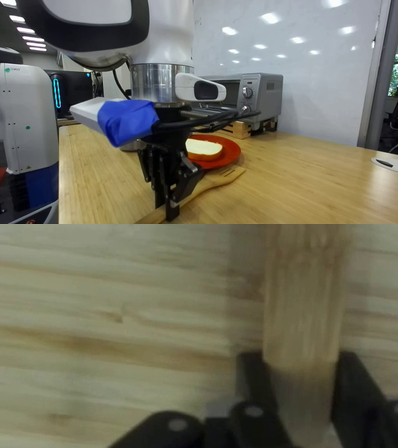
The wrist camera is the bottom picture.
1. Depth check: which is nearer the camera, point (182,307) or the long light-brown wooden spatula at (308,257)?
The long light-brown wooden spatula at (308,257)
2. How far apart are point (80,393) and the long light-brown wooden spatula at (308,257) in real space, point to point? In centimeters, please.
Around 9.0 centimeters
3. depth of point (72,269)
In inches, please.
Around 6.6 inches
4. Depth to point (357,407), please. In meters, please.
Around 0.142 meters
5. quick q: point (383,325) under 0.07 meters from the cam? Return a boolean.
False
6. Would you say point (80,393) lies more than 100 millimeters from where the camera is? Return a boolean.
True
